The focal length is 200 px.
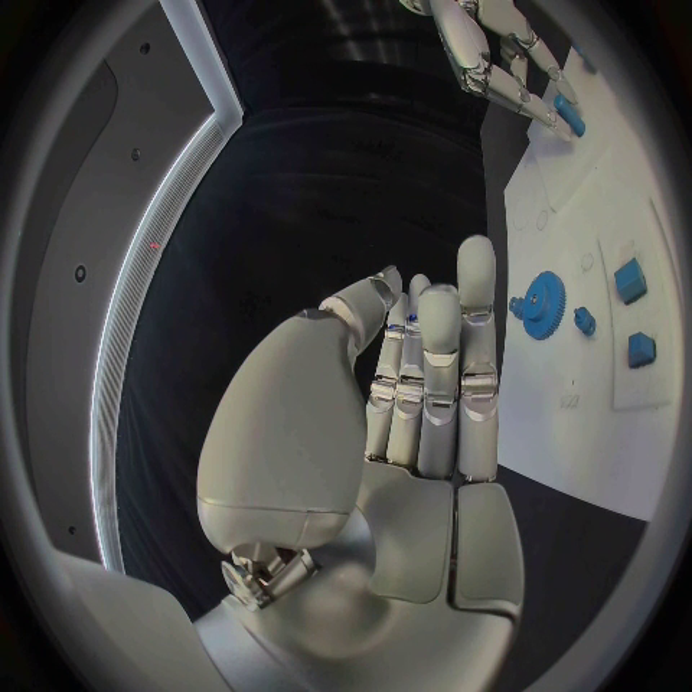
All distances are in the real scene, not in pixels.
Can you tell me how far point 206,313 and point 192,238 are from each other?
423mm

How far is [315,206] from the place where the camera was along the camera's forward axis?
74.7cm

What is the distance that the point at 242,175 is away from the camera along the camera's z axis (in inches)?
32.65

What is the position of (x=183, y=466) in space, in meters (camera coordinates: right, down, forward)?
(-0.734, 0.422, 0.627)

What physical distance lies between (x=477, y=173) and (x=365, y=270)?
0.752 m

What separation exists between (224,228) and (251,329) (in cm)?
48.3

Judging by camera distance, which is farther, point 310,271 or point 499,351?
point 310,271

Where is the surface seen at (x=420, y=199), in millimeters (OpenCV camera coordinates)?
(300, -502, 714)

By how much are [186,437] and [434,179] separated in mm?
1433

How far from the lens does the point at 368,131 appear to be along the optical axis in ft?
2.605

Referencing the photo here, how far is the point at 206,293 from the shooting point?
28.88 inches

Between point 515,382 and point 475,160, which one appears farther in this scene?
point 475,160

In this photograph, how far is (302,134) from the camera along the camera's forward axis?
2.740 ft

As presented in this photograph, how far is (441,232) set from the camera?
0.686 m

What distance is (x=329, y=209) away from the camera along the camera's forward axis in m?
0.739

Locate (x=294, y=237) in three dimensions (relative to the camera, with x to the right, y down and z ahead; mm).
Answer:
(-221, -358, 733)

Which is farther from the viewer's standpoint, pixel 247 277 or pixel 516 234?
pixel 247 277

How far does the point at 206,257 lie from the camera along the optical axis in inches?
30.04

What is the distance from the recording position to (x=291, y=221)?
747 mm

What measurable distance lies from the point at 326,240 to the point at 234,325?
45.1cm

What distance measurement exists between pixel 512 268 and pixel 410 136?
3.088ft
